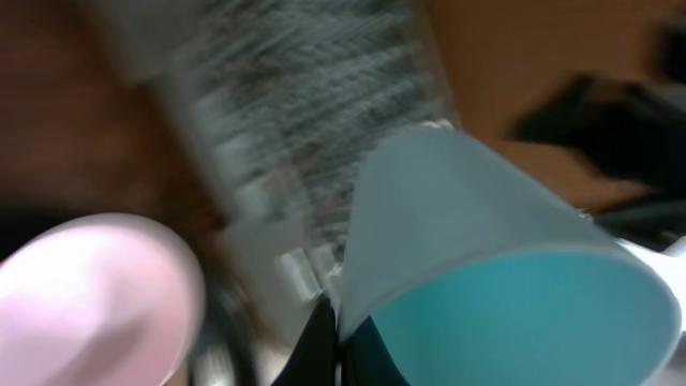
Operator: Tell me how far into the scene the point at (x=249, y=365) sits, measured from the camera. Report lengths in inches.
Robot: 12.6 in.
Operator: Tell me the distance between the camera and the point at (x=129, y=76). Report lengths in inches.
Robot: Approximately 11.7 in.
Operator: Find the depth of the point at (x=130, y=16). Report lengths in inches.
Robot: Roughly 10.6 in from the viewpoint.
Operator: What depth would a depth sensor at the camera report for the point at (x=157, y=183)? Report lengths in inches.
Robot: 11.8 in from the camera.
Operator: Please compare the point at (x=415, y=70) and the point at (x=563, y=335) and say which is nearer to the camera.
Robot: The point at (x=563, y=335) is closer to the camera.
Operator: Depth to the point at (x=503, y=54), please. Report lengths in inches.
Robot: 23.4 in from the camera.
Operator: Now find how far the point at (x=415, y=70) is from the point at (x=157, y=183). Report lengths in inches.
Robot: Roughly 19.8 in in a straight line.
